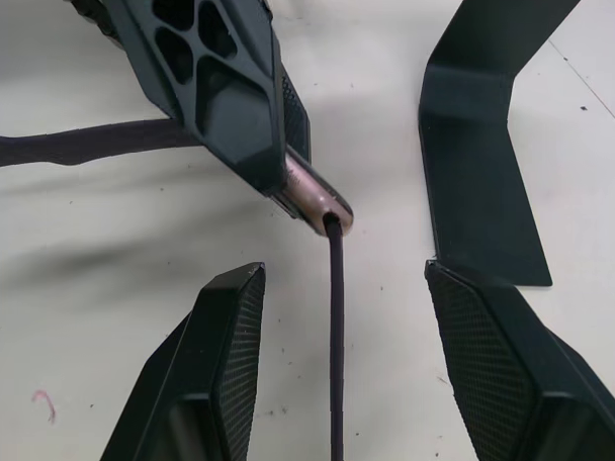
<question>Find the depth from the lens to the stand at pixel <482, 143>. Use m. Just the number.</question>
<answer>0.211</answer>
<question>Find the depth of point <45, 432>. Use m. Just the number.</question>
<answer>0.126</answer>
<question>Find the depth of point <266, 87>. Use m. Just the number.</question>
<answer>0.070</answer>
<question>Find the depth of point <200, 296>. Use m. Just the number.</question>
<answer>0.076</answer>
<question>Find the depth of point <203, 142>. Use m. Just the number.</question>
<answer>0.073</answer>
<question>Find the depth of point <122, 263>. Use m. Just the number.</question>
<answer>0.151</answer>
